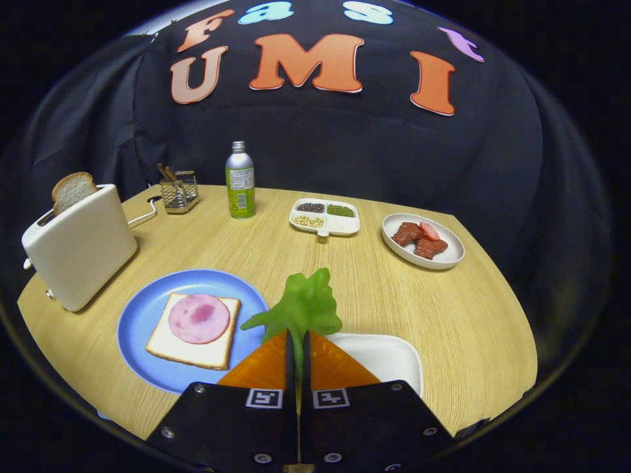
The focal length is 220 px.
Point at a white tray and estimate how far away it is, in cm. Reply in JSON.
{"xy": [338, 225], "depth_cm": 45.9}
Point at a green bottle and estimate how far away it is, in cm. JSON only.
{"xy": [239, 163], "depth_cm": 40.7}
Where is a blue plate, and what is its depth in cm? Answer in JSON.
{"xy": [169, 375], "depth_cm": 16.2}
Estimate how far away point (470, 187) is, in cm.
55.7
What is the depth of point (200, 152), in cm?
71.8
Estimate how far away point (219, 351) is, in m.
0.19
